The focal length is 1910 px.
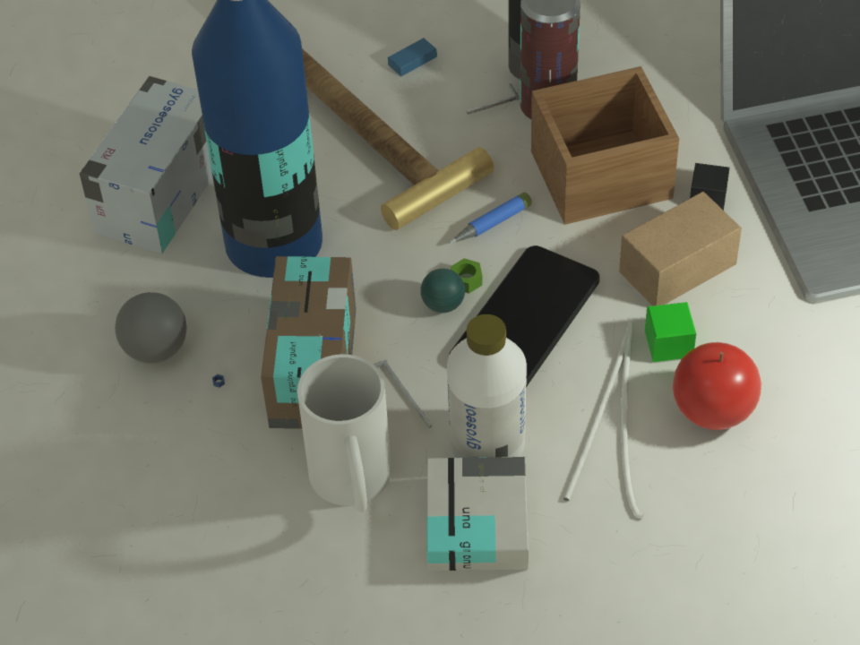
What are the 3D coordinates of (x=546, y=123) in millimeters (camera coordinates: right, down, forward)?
(102, -176, 1685)

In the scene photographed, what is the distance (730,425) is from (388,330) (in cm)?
30.6

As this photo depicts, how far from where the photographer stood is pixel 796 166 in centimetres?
172.9

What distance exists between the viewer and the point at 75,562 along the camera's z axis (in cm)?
150.1

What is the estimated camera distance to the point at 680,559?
1486 mm

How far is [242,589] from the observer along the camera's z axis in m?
1.480

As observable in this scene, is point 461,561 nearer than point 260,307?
Yes

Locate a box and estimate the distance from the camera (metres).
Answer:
[149,167], 1.659 metres

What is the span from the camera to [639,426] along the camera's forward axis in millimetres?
1567

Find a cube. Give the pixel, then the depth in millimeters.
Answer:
[710, 182], 1694 millimeters

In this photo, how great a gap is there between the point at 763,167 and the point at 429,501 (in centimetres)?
47.6

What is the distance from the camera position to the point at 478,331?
144.8cm

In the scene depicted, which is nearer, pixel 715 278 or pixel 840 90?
pixel 715 278

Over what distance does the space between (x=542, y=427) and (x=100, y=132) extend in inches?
21.08

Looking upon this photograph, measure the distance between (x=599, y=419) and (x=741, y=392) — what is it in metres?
0.121

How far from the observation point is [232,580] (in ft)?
4.876

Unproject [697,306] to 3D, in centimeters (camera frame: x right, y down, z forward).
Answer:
(23.1, -1.4, 164.5)

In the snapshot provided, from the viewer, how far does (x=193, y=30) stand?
188.6 centimetres

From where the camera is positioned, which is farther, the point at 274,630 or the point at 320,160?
the point at 320,160
